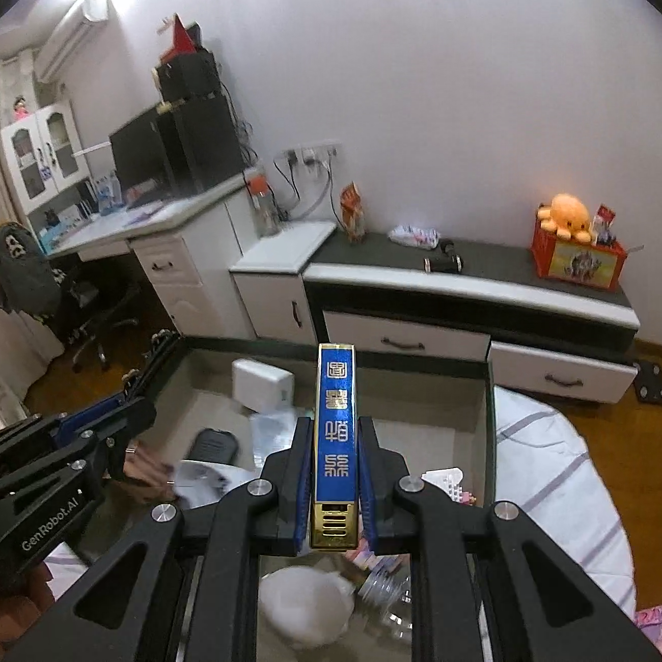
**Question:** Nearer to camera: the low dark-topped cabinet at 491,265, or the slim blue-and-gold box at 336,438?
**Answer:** the slim blue-and-gold box

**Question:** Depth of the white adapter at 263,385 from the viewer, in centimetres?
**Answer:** 25.3 centimetres

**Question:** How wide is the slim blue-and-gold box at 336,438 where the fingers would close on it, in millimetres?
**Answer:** 14 millimetres

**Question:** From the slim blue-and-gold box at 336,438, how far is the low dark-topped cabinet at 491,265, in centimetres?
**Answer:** 103.7 centimetres

